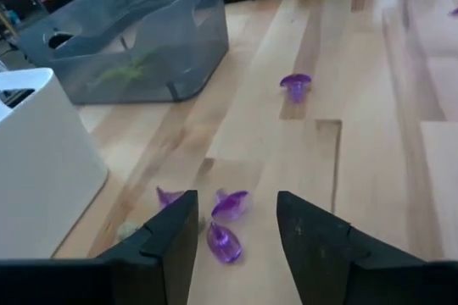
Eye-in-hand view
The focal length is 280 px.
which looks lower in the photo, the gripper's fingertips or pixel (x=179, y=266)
pixel (x=179, y=266)
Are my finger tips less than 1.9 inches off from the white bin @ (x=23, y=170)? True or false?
false
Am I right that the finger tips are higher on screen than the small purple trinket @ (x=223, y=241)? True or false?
true
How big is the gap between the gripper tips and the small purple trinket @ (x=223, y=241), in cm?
approx. 4.2 centimeters
